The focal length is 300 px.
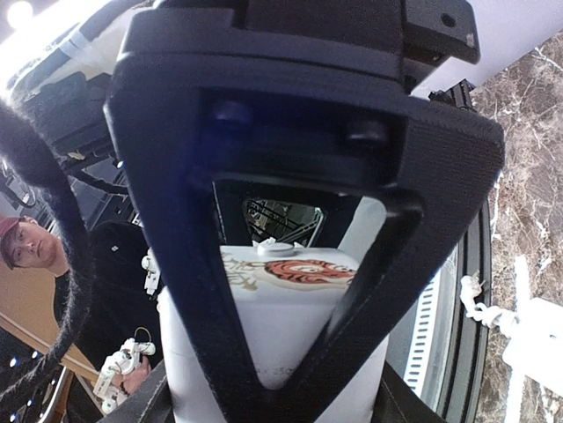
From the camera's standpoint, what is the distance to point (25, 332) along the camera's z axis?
152.0 centimetres

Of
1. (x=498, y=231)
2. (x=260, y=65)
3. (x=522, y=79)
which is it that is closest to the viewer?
(x=260, y=65)

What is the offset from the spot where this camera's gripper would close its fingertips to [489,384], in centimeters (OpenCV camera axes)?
(25.3, 14.9, 15.7)

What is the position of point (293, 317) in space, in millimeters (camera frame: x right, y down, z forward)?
(4, 22, 61)

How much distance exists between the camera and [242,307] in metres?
0.061

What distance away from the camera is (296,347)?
6.2cm

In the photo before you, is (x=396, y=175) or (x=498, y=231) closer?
(x=396, y=175)

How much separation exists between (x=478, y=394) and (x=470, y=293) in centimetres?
13.3

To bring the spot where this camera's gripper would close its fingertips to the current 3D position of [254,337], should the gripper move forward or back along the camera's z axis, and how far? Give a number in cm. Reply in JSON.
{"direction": "back", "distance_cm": 3.2}

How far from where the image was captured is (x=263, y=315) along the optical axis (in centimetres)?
6.1

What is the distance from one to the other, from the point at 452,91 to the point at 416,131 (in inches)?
29.51

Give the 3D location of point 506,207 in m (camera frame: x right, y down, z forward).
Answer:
(0.342, -0.007, 0.352)

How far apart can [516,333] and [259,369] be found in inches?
13.08

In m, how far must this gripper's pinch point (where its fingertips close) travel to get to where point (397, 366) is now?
0.394

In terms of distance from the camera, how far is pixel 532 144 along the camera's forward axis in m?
0.341

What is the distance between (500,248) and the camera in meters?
0.334

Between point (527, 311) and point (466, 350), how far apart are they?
9.4 cm

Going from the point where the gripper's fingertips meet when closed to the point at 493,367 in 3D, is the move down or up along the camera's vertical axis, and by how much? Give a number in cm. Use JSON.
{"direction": "down", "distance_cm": 13.1}

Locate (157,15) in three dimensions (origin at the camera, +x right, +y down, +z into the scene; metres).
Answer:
(-0.016, -0.027, 0.033)

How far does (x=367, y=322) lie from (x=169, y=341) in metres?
0.046

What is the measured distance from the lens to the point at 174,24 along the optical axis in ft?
0.110

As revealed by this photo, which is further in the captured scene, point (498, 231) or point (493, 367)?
point (498, 231)

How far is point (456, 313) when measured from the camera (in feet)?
1.150

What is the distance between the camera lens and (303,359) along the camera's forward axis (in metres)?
0.060

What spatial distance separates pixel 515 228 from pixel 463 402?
239 mm

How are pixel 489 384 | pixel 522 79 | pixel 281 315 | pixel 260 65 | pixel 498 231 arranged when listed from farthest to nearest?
1. pixel 522 79
2. pixel 498 231
3. pixel 489 384
4. pixel 281 315
5. pixel 260 65

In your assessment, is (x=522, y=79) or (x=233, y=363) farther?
(x=522, y=79)
